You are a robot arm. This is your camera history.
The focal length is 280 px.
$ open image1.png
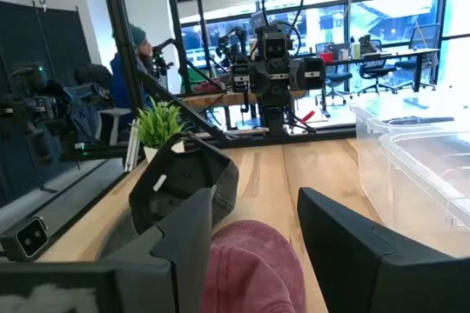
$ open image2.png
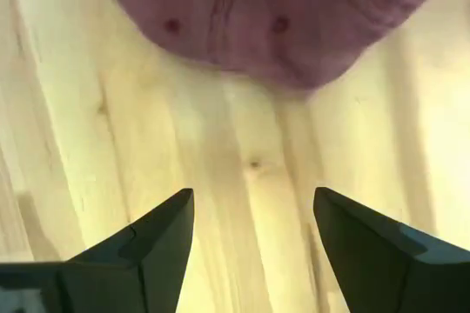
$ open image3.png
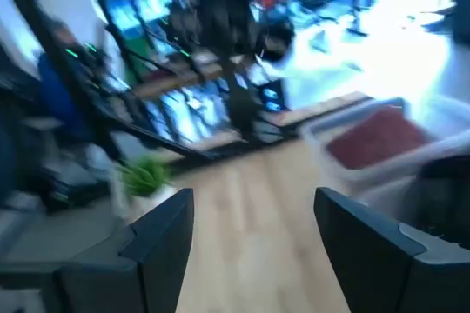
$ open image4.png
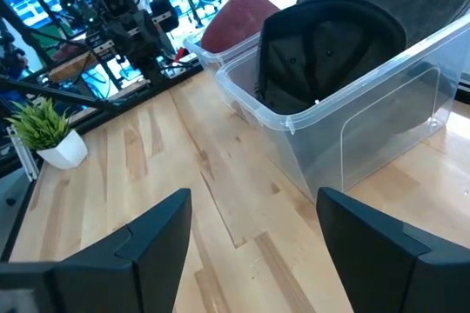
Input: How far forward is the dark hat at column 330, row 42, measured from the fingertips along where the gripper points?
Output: 31.3 centimetres more.
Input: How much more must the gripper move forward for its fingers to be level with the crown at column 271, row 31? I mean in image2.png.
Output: Roughly 11.8 centimetres.
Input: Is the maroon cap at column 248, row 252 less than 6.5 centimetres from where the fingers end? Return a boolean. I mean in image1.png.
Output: false
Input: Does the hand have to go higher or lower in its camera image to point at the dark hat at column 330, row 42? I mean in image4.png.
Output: The gripper should go up.
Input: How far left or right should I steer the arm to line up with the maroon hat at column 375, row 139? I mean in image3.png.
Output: Close to 20.1 centimetres to the right.
